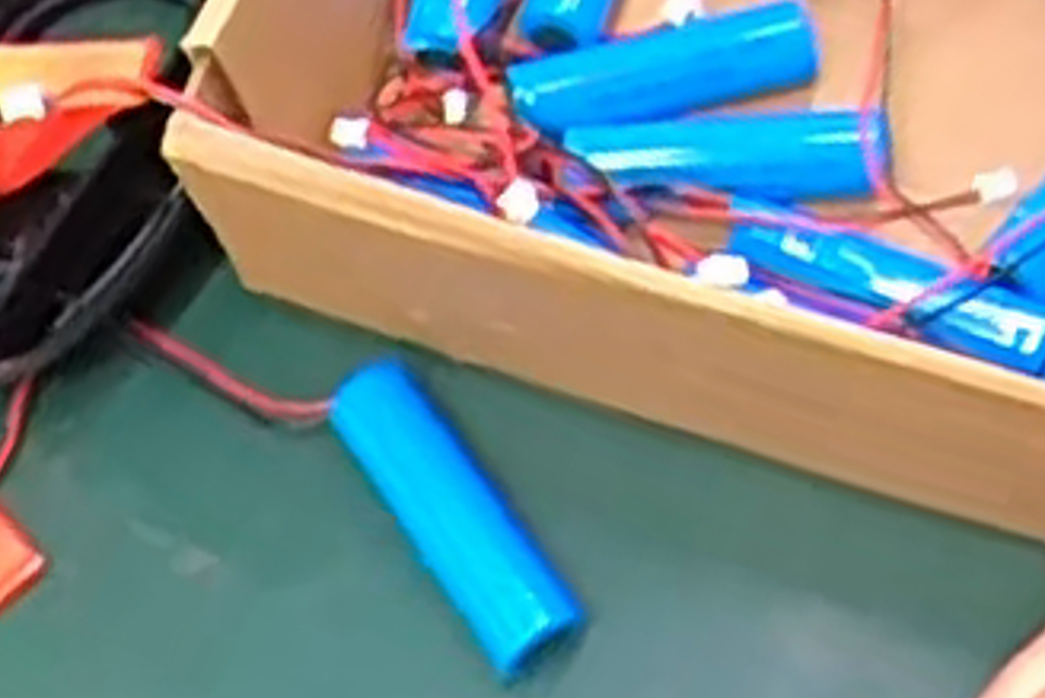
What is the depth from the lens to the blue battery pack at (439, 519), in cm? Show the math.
Edges: (353, 372), (545, 652)
Real span across the view ≈ 6.6 cm
Span in pixels = √((545 − 353)² + (652 − 372)²) = 340 px
Focal length ≈ 1910 px
Depth = focal length × real span / span in pixels = 1910 × 6.6 / 340 = 37.1 cm
